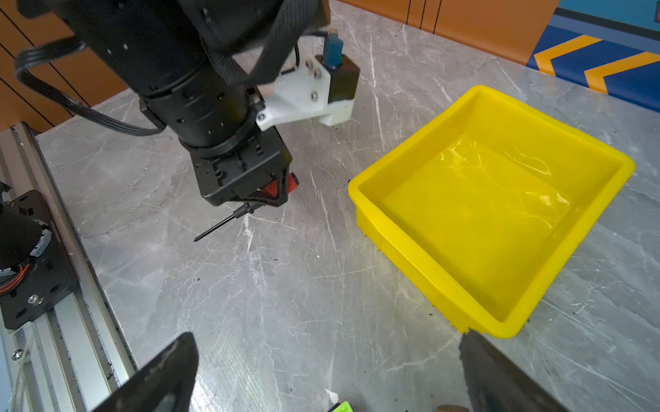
What distance is the yellow bin at (480, 210) from the camera at?
About 33.0 centimeters
What's the as-the-crow-flies distance from point (168, 389) to point (644, 242)?
About 45.4 centimeters
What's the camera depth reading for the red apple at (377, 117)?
No red apple in view, so I can't say.
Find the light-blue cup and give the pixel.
I can't spot any light-blue cup.
